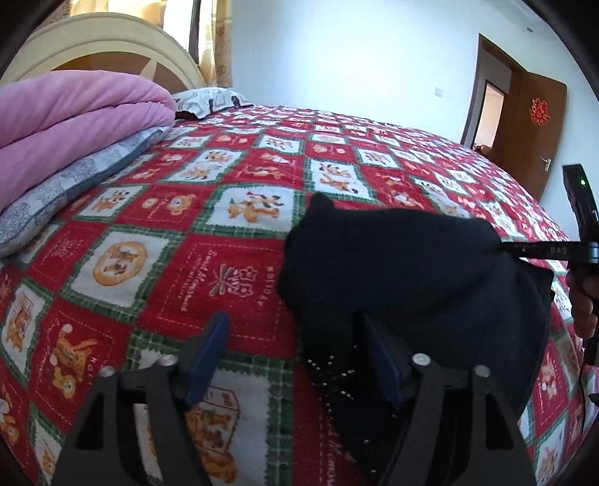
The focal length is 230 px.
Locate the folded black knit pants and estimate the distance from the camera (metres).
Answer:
(404, 269), 0.110 metres

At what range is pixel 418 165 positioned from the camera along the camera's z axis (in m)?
0.432

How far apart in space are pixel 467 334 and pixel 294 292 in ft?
0.319

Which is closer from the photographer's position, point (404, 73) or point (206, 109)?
point (206, 109)

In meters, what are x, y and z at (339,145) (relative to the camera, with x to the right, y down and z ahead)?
(0.100, -0.235, 0.444)

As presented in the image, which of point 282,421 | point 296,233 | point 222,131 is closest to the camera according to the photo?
point 282,421

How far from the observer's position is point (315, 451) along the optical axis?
7.6 centimetres

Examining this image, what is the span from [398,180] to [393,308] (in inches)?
11.72

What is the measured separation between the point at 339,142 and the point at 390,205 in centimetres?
27.8

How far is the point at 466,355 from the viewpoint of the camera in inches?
3.27

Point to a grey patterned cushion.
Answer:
(71, 179)

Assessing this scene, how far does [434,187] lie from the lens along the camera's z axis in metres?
0.347

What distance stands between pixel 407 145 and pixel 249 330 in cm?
74.3

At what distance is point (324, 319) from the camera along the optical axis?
0.317ft

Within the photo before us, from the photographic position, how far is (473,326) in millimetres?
93

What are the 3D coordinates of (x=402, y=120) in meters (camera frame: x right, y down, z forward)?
(1.092, -1.341, 1.802)

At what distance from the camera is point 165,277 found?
0.140 metres

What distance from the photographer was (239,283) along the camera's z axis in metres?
0.144

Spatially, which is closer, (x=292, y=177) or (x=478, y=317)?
(x=478, y=317)
